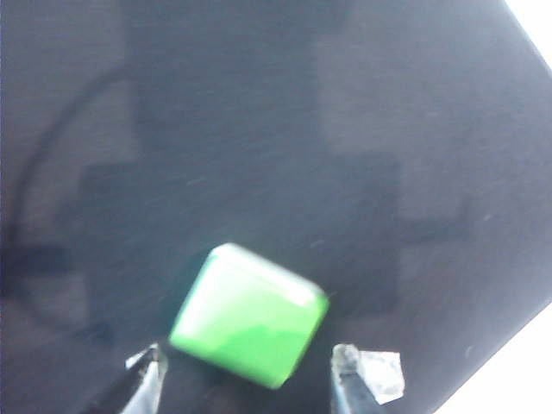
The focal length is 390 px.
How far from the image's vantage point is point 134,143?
14.4cm

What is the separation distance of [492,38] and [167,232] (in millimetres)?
152

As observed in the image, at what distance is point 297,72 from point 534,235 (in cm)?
12.3

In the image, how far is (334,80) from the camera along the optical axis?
0.152m

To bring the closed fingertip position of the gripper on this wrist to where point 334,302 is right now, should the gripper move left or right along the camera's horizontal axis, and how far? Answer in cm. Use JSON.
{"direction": "right", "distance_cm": 3.0}

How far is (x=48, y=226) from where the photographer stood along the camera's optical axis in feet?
0.466

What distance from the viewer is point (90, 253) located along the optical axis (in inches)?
5.70

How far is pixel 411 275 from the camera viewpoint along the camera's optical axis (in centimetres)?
16.4

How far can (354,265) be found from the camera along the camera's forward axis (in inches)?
6.29

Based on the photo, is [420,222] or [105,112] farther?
[420,222]

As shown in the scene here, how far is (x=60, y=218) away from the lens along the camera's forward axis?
0.142 meters

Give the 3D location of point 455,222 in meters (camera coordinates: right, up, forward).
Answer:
(0.072, -0.006, 0.165)

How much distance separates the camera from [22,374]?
0.476 ft

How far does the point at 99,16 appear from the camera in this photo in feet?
0.455

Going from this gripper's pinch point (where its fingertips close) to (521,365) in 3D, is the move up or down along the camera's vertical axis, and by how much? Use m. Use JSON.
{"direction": "down", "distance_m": 0.033}

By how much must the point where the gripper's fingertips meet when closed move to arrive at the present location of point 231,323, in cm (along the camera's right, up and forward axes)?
(-0.8, -0.1, 3.6)

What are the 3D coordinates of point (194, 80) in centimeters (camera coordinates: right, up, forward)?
(-3.3, 4.7, 14.5)

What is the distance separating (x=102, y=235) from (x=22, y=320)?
0.138 feet

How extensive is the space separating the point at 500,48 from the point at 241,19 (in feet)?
0.348

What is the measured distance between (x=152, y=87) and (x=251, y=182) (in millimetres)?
50

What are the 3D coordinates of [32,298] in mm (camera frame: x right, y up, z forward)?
(-91, -33, 143)

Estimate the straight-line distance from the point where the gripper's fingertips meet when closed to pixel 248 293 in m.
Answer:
0.038

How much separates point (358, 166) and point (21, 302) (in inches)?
5.35
